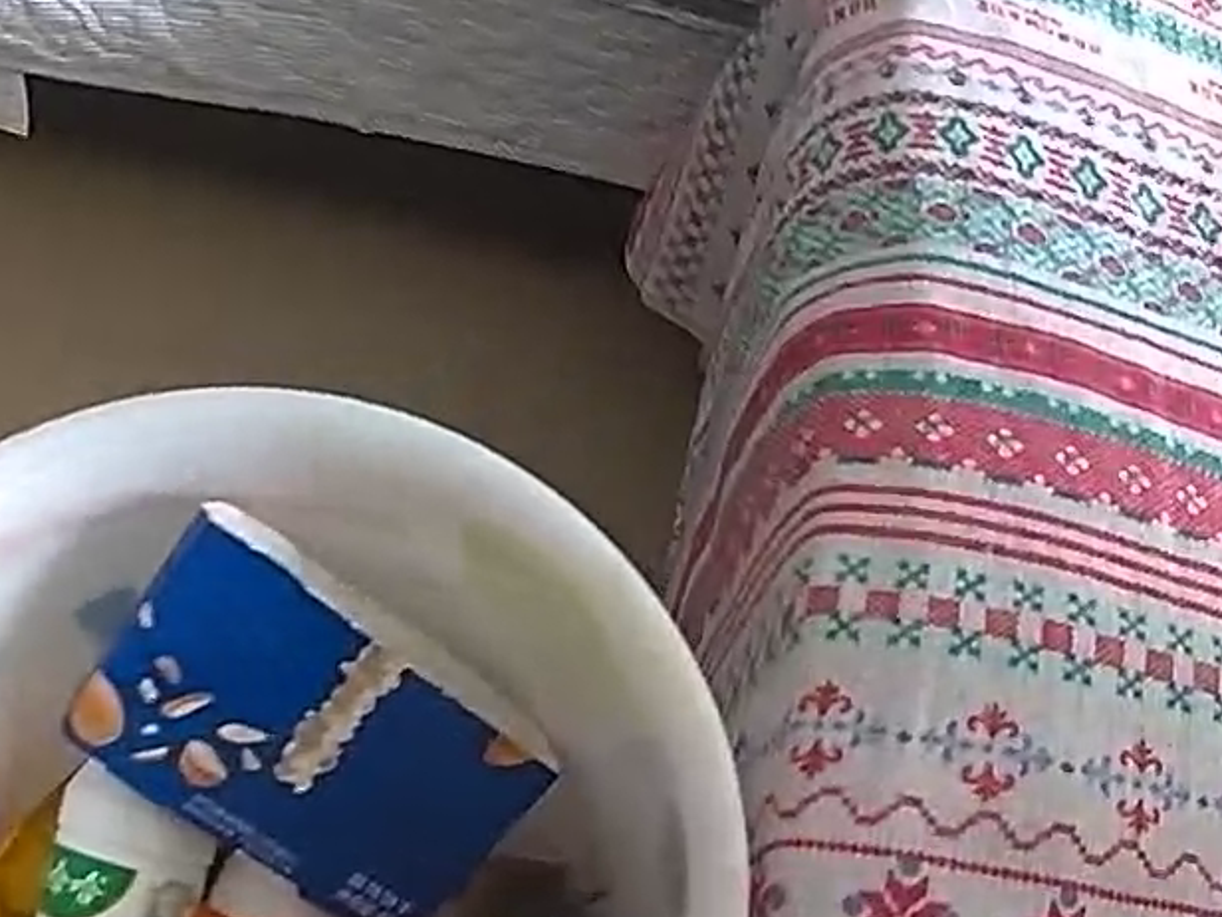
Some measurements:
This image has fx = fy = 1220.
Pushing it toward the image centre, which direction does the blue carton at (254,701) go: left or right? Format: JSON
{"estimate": "right"}
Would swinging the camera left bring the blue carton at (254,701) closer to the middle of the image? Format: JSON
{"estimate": "yes"}
